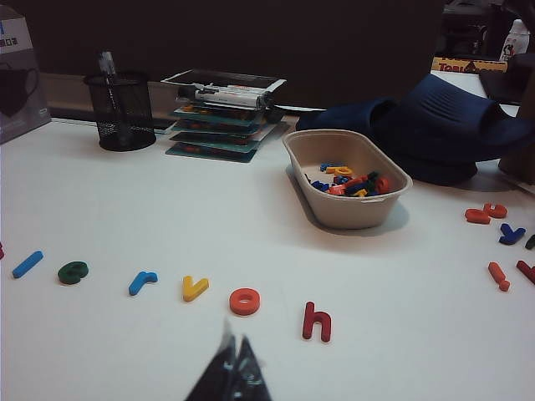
Estimate the straight-line distance from the gripper tips to the blue straight bar at (x=27, y=264).
(A) 0.193 meters
(B) 0.318 meters
(B)
